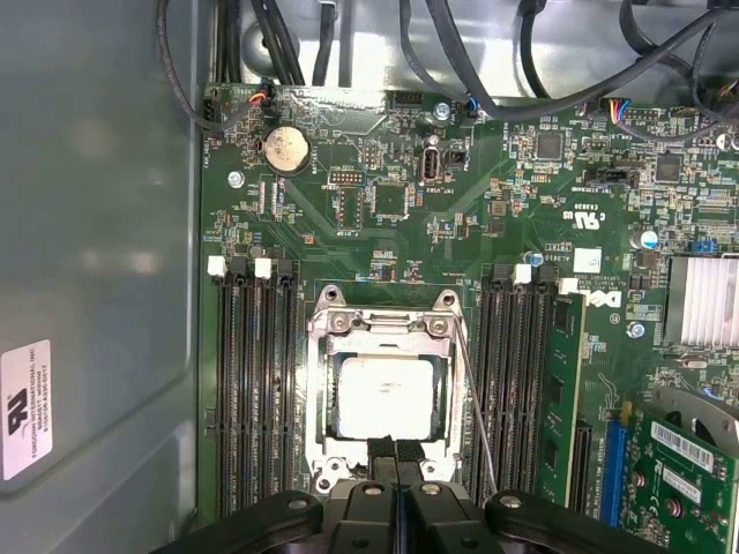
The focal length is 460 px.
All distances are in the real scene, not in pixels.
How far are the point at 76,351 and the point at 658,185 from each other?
25.1cm

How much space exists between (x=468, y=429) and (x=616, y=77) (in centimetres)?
17.8

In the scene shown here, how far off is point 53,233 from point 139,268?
48 mm

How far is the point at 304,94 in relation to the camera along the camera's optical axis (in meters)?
0.214

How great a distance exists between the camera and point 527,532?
10.0 cm

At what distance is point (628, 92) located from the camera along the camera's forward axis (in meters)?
0.229

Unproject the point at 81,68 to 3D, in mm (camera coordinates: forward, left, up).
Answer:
(126, 80, 60)

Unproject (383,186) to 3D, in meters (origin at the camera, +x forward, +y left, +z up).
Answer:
(0.218, -0.007, 0.046)

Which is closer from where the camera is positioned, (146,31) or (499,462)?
(146,31)

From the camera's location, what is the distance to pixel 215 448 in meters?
0.225

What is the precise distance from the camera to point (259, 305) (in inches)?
8.59

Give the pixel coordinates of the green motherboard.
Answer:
(485, 218)

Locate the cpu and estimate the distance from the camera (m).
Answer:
(388,397), 0.217 m

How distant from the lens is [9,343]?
0.344ft

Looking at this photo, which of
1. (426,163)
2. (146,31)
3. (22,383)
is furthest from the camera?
(426,163)

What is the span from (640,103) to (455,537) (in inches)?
9.15

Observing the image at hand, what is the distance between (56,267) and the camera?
120mm

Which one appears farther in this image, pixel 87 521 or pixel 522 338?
pixel 522 338

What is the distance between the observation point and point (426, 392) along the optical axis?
21.7 centimetres
